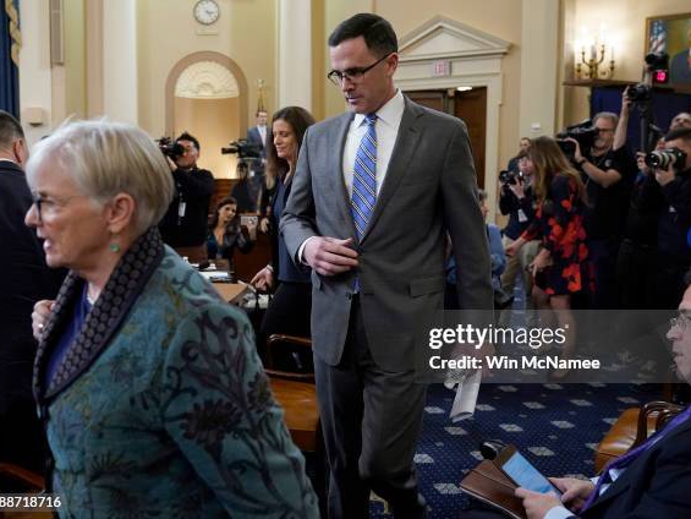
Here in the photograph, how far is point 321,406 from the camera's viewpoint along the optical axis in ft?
7.56

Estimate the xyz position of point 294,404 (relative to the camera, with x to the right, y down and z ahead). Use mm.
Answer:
(-186, 525, 2858)

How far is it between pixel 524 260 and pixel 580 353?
2.45 ft

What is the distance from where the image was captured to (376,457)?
7.06 feet

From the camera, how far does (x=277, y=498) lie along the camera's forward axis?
3.69 feet

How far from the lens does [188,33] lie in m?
13.5

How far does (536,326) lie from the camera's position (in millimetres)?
5317

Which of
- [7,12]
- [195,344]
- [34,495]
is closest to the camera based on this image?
[195,344]

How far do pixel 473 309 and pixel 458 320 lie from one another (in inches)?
5.7

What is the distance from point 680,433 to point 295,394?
1.69 meters

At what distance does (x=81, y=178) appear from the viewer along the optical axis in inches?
44.5

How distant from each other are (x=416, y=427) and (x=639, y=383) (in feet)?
9.80

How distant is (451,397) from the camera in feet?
14.9

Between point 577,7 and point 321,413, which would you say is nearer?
point 321,413

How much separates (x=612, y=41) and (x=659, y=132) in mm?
5048

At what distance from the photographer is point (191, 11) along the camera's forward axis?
13530 millimetres

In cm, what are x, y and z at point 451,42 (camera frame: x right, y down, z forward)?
(144, -293, 1064)

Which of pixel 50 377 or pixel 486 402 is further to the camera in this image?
pixel 486 402

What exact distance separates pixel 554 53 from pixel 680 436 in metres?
8.81

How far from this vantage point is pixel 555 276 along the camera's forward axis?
4837 mm

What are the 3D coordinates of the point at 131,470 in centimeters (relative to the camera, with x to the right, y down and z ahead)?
(-30, 29, 109)

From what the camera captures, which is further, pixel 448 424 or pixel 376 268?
pixel 448 424

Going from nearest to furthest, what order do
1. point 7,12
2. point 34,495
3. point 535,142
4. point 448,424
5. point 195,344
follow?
point 195,344 → point 34,495 → point 448,424 → point 535,142 → point 7,12
